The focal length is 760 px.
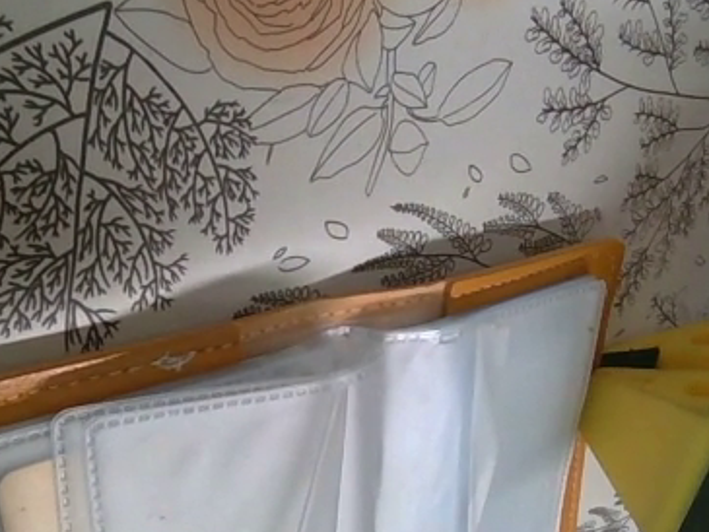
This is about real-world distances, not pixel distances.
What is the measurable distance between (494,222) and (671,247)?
72 millimetres

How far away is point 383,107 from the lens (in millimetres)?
135

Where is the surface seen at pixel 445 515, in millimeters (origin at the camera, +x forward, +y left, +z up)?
(156, -19, -53)

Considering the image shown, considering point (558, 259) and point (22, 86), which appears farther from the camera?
point (558, 259)

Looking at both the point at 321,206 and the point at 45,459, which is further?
the point at 321,206

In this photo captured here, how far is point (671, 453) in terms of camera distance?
6.24 inches

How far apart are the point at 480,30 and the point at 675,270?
101 millimetres

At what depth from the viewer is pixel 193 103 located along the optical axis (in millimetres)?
112

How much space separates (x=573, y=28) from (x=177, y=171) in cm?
9.2

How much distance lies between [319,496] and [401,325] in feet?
0.12

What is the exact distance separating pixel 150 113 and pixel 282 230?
0.097 feet

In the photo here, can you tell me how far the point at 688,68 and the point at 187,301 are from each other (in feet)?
0.46

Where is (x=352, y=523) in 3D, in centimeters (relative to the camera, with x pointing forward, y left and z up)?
(13.9, 0.0, -4.8)

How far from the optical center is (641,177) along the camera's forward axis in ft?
0.62

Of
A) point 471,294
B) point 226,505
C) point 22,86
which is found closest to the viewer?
point 22,86

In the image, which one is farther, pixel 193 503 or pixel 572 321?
pixel 572 321

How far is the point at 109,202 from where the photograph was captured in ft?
0.35

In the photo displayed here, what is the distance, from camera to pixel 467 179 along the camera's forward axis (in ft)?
0.50

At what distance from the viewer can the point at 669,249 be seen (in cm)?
20.6

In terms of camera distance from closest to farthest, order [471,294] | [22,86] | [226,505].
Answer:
[22,86] < [226,505] < [471,294]

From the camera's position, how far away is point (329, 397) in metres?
0.13

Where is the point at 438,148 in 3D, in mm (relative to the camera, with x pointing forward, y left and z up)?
(145, -15, 22)

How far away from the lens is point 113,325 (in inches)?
4.38
